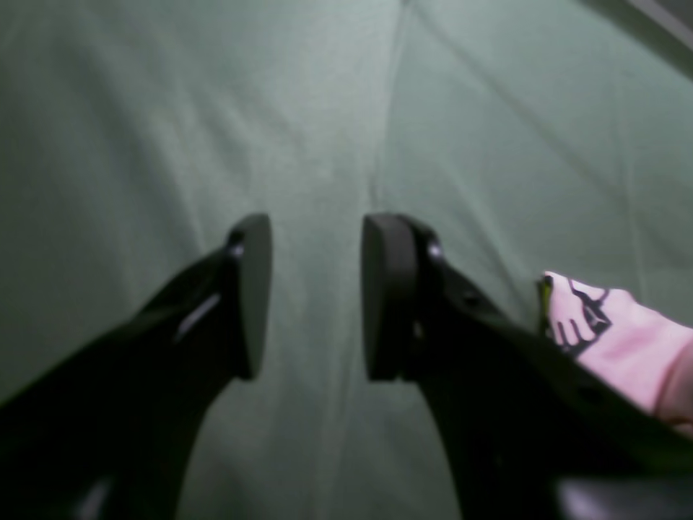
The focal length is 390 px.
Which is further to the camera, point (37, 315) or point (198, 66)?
point (198, 66)

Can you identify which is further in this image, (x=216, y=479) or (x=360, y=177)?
(x=360, y=177)

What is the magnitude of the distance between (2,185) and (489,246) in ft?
0.96

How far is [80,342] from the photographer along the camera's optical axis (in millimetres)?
174

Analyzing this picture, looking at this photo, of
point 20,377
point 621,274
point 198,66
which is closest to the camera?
point 20,377

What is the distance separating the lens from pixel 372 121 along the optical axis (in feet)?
0.95

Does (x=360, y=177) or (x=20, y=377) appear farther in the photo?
(x=360, y=177)

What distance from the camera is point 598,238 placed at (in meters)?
0.33

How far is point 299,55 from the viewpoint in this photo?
288mm

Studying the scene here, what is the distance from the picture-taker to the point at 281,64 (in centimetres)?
27.9

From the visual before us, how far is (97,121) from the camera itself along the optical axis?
0.711 feet

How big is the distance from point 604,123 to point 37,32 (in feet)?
1.52

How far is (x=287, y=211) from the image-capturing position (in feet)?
0.78

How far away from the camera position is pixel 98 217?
19.7cm

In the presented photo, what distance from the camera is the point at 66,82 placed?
0.22 m

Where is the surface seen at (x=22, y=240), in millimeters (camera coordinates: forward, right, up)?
(182, -159, 9)

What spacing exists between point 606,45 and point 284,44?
1.235 feet

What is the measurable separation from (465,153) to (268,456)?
0.25 m

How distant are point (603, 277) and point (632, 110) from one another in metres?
0.22

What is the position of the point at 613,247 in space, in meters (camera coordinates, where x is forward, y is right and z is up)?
(0.333, 0.218, 0.010)

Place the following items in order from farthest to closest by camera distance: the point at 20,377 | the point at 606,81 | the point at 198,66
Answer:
the point at 606,81 > the point at 198,66 > the point at 20,377

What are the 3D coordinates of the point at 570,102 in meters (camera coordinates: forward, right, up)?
(0.385, 0.211, 0.149)

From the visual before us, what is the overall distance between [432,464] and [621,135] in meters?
0.36
